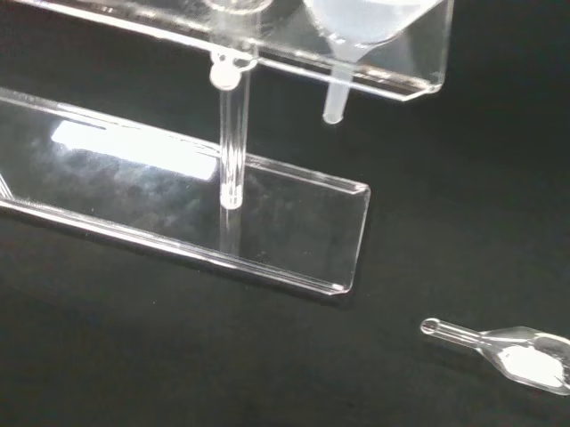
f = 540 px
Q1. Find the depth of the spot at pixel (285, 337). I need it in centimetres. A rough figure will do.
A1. Approx. 35 centimetres

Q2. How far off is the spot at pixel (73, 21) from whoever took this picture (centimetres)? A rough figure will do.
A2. Approx. 50 centimetres

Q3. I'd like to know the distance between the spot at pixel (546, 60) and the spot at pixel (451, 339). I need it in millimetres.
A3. Approx. 330 millimetres

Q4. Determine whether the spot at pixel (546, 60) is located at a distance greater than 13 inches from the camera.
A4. Yep

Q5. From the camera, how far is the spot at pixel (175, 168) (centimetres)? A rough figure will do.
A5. Approx. 42 centimetres

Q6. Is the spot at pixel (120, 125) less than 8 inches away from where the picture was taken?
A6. Nope

